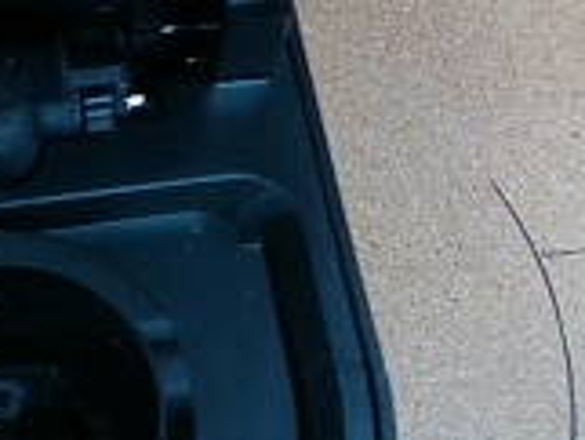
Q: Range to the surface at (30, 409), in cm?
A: 19.3
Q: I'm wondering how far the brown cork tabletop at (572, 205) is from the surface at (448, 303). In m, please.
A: 0.078
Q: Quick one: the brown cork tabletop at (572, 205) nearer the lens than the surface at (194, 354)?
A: no
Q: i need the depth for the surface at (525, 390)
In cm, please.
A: 47.0
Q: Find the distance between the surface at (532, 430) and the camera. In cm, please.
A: 46.3
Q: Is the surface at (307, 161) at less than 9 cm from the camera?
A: no
